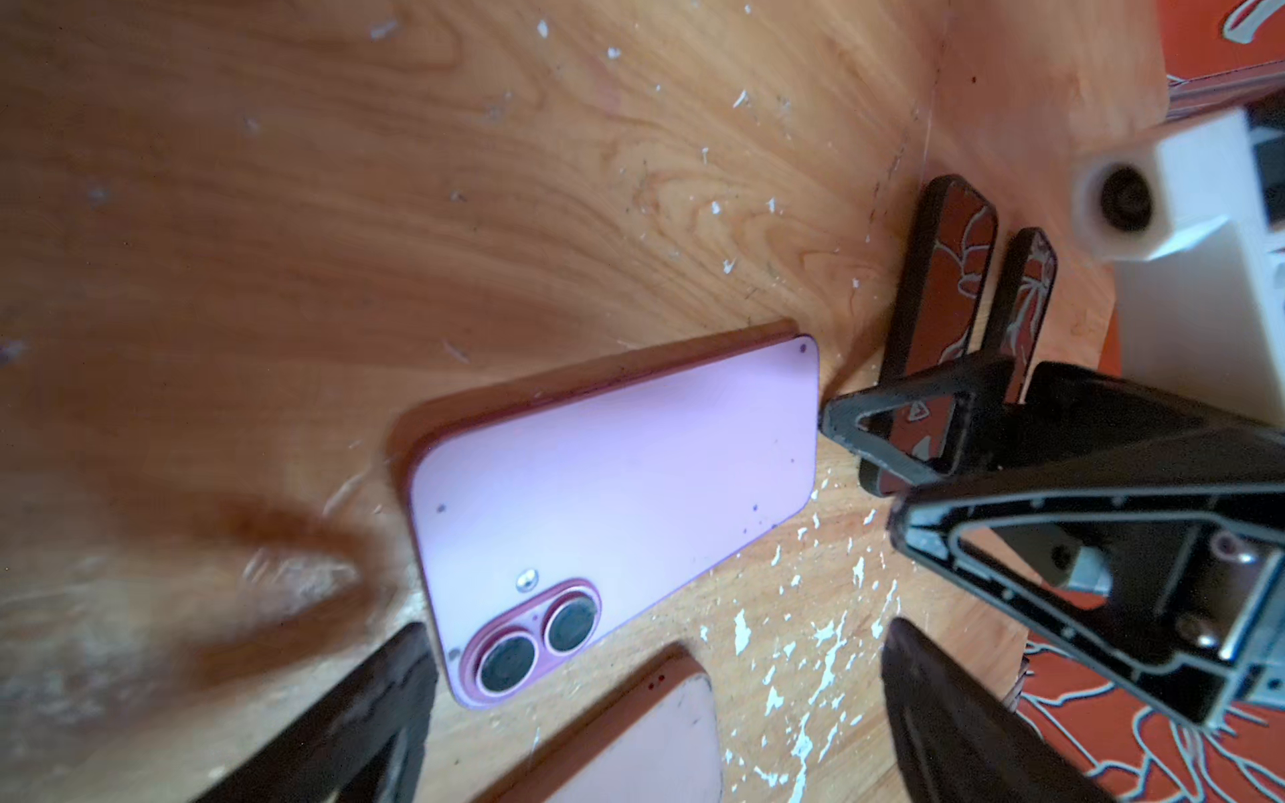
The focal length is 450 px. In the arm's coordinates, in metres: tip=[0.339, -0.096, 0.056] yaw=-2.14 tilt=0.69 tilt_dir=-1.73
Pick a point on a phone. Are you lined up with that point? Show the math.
Phone: at (577, 503)
Spot straight below the gripper: (566, 562)
Error right in the image: about 0.004 m
Error up in the image: about 0.016 m
Image right, in the arm's axes = (cos(yaw), sin(yaw)) = (cos(-2.14), sin(-2.14)) = (-0.539, -0.842)
Image up, in the arm's axes = (-sin(yaw), cos(yaw)) = (0.842, -0.539)
Move = error right * image right + error up * image up = 0.004 * (-0.539, -0.842) + 0.016 * (0.842, -0.539) = (0.011, -0.012) m
Goal = tip + move = (0.339, -0.096) + (0.011, -0.012) = (0.350, -0.108) m
Distance to move = sqrt(0.011^2 + (-0.012)^2) = 0.016 m
Lined up (within 0.02 m)? 0.016 < 0.02, so yes
